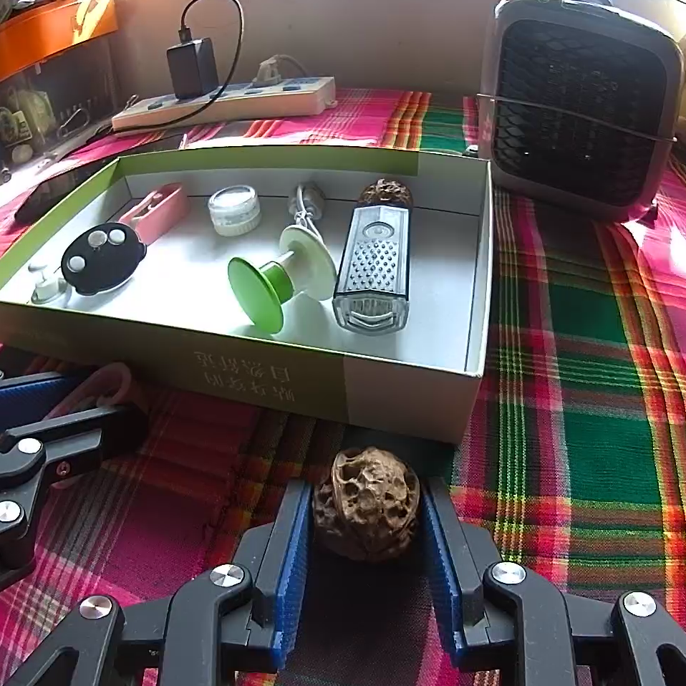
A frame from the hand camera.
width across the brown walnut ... 2.8 centimetres
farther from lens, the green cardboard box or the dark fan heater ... the dark fan heater
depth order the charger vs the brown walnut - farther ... the charger
